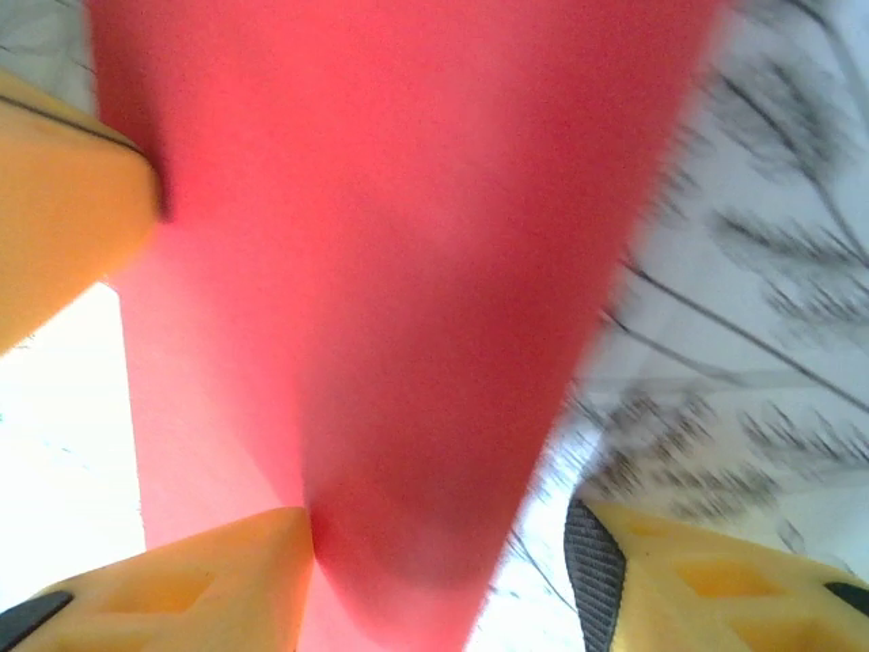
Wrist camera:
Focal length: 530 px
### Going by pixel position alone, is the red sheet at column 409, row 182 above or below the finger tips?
above

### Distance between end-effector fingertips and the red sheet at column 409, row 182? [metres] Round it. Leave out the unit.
0.06

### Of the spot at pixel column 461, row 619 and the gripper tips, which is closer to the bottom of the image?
the spot at pixel column 461, row 619

